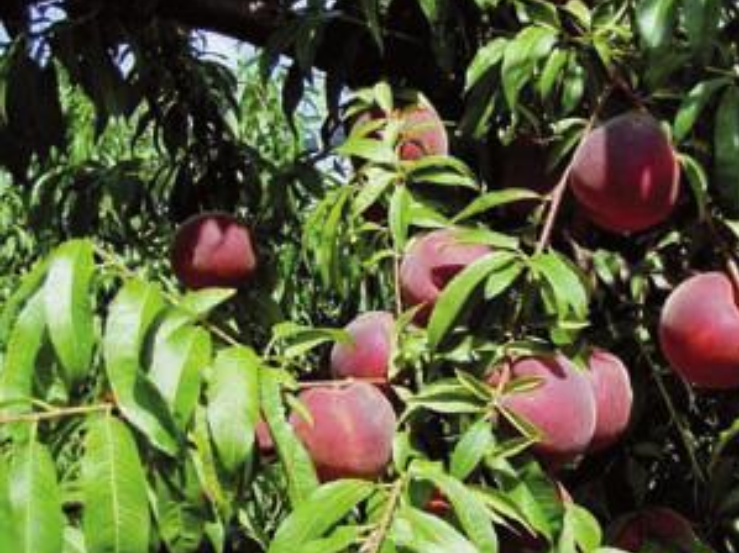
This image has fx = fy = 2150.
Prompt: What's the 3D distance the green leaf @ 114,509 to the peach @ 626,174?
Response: 0.45 meters.

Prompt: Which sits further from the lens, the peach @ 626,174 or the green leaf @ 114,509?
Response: The peach.

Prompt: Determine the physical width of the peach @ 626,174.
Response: 0.07 meters.

